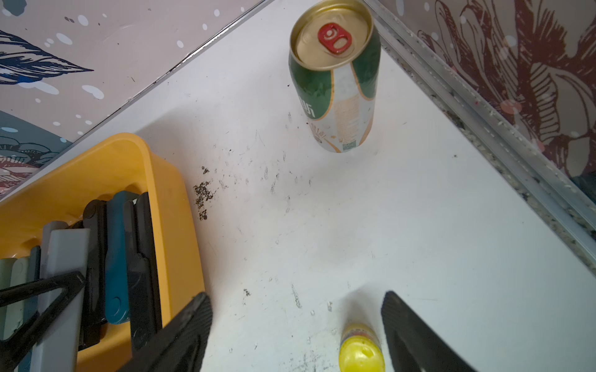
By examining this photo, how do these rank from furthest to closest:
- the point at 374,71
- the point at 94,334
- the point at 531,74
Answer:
the point at 94,334 > the point at 531,74 > the point at 374,71

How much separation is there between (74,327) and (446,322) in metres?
0.332

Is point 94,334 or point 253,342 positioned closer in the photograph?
point 253,342

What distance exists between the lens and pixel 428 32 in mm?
275

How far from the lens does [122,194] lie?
0.855 ft

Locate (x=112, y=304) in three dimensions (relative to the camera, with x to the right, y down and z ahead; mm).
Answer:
(-195, 120, 221)

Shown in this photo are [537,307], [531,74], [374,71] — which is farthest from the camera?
[531,74]

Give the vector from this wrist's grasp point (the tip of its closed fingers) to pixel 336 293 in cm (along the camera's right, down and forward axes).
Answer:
(3.7, 4.8, 10.6)

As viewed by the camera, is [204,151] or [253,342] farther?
[204,151]

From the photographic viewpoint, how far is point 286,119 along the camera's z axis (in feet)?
0.870

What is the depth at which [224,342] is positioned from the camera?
0.705 feet

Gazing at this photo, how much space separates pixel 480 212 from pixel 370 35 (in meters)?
0.173

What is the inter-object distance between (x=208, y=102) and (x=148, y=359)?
30.6 centimetres

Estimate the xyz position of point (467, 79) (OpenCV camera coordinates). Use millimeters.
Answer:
(211, -121, 259)

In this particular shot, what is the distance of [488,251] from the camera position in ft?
0.587

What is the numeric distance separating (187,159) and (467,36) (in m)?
0.364

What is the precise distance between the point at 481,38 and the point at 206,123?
0.335m

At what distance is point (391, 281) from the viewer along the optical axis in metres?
0.192

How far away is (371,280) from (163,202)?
209 mm

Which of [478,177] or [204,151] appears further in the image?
[204,151]

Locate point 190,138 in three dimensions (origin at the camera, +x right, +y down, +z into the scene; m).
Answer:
(-0.152, -0.060, 0.299)

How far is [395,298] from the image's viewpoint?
8.6 cm

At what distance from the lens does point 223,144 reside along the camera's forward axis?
28.1 cm

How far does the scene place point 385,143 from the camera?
0.225 m

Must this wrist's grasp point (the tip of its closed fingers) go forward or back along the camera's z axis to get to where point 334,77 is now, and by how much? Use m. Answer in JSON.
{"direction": "forward", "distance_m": 0.037}

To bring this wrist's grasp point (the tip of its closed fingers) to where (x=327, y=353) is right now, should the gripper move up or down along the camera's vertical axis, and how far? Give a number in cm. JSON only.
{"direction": "down", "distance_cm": 9.3}

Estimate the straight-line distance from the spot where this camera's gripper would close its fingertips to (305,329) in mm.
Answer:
131
